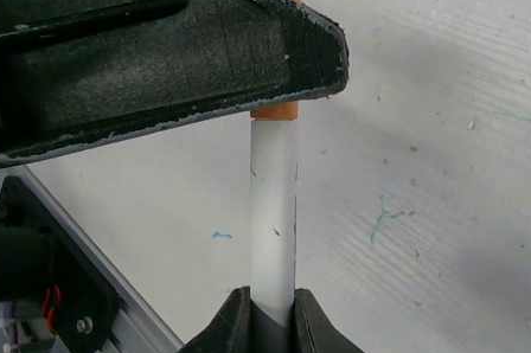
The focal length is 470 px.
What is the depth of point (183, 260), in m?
0.324
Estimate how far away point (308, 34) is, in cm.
9.3
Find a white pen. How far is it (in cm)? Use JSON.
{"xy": [273, 216], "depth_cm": 11.9}
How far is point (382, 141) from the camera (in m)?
0.240
